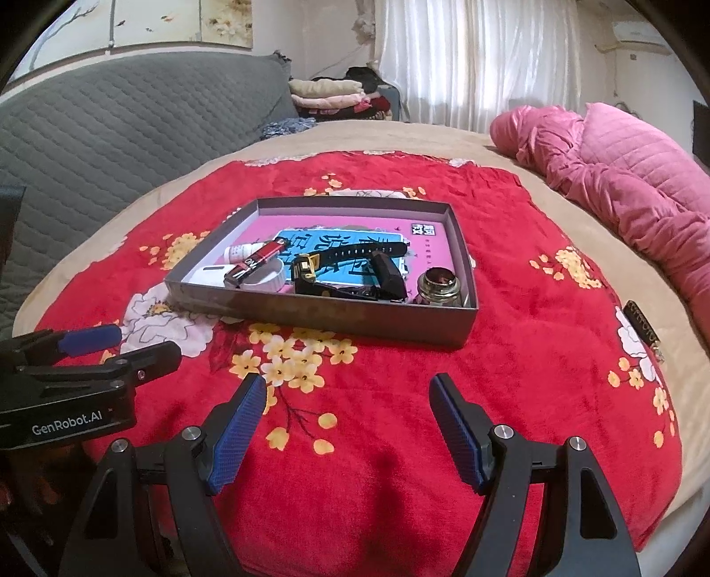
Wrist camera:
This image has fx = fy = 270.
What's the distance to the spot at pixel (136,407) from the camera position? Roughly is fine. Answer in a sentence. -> The spot at pixel (136,407) sits 6 inches from the camera.
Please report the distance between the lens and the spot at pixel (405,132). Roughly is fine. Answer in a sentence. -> From the viewpoint of this photo, the spot at pixel (405,132) is 44 inches away.
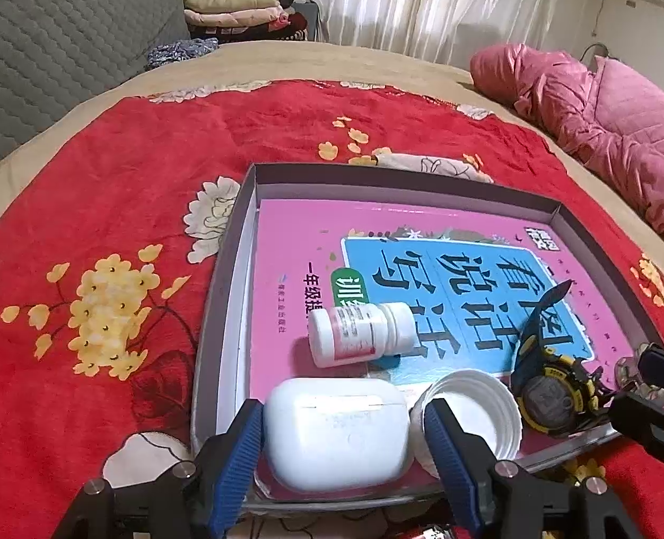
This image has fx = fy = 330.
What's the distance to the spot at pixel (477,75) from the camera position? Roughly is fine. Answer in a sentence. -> The spot at pixel (477,75) sits 34 inches from the camera.
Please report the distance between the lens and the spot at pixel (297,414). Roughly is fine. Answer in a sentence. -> From the viewpoint of this photo, the spot at pixel (297,414) is 4 inches away.
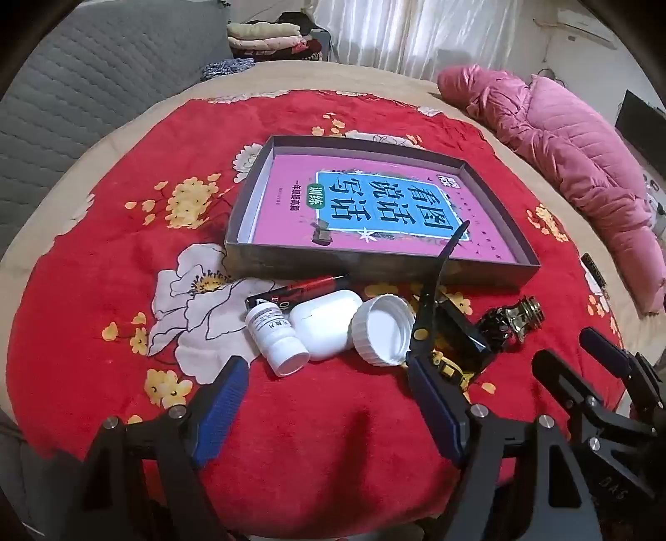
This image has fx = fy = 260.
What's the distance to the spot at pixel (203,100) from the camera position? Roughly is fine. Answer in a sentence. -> The spot at pixel (203,100) sits 14 inches from the camera.
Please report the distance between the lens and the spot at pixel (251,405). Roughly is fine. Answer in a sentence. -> From the viewpoint of this photo, the spot at pixel (251,405) is 6 inches away.
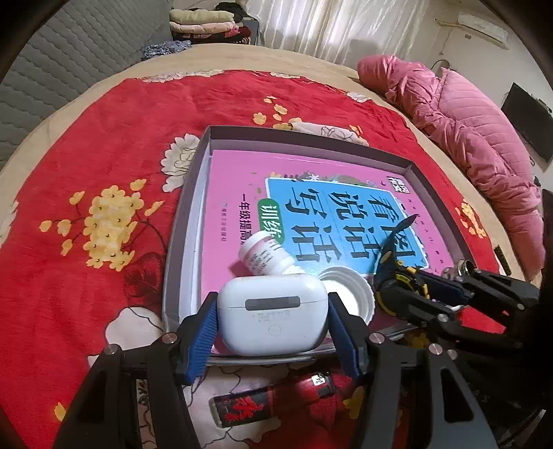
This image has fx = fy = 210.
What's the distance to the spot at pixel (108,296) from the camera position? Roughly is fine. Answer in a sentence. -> The spot at pixel (108,296) sits 4 inches from the camera.
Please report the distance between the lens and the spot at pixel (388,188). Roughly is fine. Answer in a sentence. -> From the viewpoint of this photo, the spot at pixel (388,188) is 10 inches away.
